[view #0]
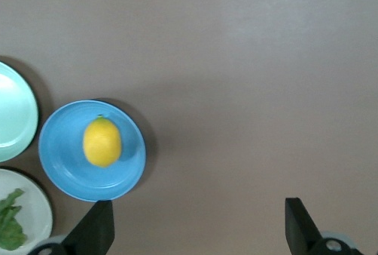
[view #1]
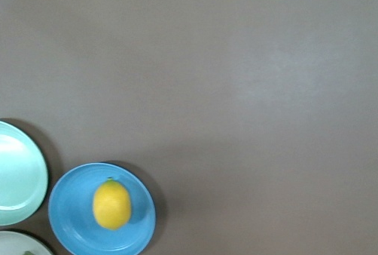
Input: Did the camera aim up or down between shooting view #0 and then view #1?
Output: up
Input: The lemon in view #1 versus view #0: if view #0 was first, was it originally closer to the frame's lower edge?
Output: no
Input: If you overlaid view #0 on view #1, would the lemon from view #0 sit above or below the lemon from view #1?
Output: above
